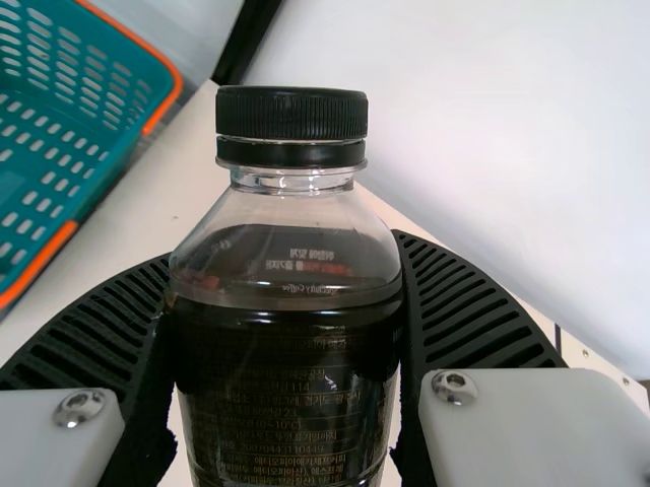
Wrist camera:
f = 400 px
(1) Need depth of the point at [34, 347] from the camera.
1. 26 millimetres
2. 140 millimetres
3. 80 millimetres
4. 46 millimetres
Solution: 3. 80 millimetres
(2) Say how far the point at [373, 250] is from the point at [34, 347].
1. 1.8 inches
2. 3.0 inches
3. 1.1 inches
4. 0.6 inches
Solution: 2. 3.0 inches
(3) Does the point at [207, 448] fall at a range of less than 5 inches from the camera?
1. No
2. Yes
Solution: 2. Yes
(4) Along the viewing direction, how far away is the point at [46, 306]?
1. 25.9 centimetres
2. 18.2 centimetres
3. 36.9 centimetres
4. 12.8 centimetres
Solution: 3. 36.9 centimetres
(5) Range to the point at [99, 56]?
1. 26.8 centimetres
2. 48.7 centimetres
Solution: 2. 48.7 centimetres
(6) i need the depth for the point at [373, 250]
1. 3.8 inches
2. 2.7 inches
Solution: 1. 3.8 inches
